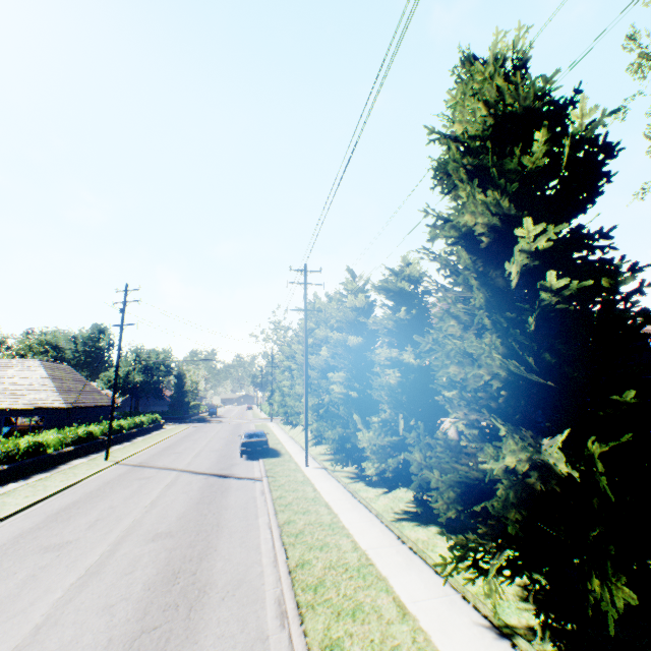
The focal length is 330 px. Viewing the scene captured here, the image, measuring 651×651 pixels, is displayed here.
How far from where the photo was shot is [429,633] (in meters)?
5.26

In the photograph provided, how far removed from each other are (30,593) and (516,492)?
9.75 meters

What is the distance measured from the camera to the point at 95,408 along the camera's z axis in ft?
104

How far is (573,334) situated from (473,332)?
5.86 ft

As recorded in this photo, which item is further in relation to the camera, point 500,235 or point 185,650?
point 500,235

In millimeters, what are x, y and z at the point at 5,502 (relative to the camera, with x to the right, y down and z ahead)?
(-12301, 6825, 12516)

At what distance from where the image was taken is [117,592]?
6703 mm

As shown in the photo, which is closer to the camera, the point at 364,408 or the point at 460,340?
the point at 460,340

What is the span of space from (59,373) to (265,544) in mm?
33343

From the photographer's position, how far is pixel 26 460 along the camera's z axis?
1750cm

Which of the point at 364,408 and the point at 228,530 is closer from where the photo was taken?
the point at 228,530

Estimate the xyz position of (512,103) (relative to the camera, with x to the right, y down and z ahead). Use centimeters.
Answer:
(416, -496, 726)

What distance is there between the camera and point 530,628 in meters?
5.46

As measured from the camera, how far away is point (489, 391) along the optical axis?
6363 millimetres

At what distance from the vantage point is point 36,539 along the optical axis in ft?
30.8

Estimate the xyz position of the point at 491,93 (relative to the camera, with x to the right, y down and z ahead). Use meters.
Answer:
(3.48, -4.87, 6.82)

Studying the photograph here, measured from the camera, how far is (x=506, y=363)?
5.66 m

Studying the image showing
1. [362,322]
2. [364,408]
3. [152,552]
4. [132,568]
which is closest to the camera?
[132,568]

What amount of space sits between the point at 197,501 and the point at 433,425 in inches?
368

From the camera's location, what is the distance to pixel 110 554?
834 cm

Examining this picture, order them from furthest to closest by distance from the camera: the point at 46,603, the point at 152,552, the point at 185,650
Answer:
the point at 152,552, the point at 46,603, the point at 185,650

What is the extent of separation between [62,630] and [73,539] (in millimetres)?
4621

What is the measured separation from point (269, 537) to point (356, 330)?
1029 centimetres
